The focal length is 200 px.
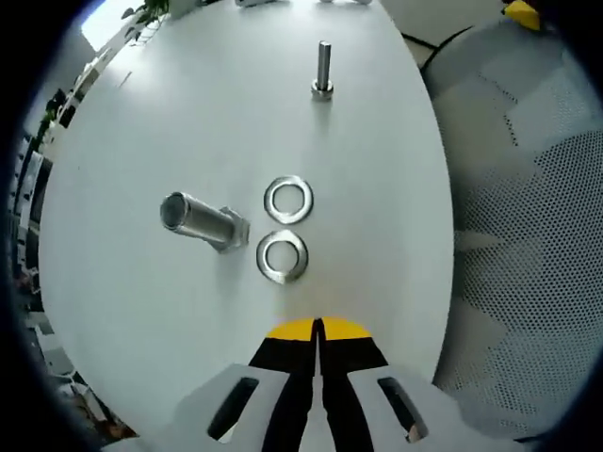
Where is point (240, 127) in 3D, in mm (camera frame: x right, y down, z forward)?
(-66, -92, 156)

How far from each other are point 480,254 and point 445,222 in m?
0.056

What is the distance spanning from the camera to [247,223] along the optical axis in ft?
0.471

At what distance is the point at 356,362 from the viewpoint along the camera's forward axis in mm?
64

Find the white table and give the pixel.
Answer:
[122, 312]

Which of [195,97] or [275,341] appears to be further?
[195,97]

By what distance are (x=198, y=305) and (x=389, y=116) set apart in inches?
9.44

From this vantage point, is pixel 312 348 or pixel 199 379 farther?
pixel 199 379

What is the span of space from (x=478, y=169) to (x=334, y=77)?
0.186 meters

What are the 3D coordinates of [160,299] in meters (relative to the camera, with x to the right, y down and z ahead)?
(-0.139, 0.065, 0.134)

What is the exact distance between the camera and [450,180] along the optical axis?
164 mm

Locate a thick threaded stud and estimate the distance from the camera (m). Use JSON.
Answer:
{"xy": [203, 218], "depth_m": 0.092}

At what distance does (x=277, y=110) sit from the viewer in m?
0.159

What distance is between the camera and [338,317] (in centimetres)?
13.5

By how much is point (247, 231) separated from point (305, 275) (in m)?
0.054

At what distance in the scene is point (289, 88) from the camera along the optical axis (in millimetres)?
163

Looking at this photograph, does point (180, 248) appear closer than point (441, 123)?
Yes

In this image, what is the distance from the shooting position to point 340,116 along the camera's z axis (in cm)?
15.8

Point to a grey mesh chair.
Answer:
[528, 235]

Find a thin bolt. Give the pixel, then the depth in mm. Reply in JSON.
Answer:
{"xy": [323, 70], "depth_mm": 123}

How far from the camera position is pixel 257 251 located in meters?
0.140
